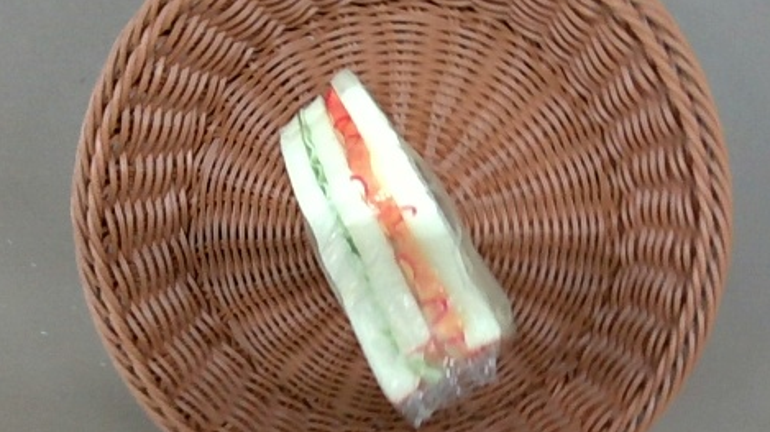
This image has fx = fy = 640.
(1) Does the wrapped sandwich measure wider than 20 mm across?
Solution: Yes.
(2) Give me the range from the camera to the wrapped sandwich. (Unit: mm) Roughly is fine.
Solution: Roughly 222 mm from the viewpoint.
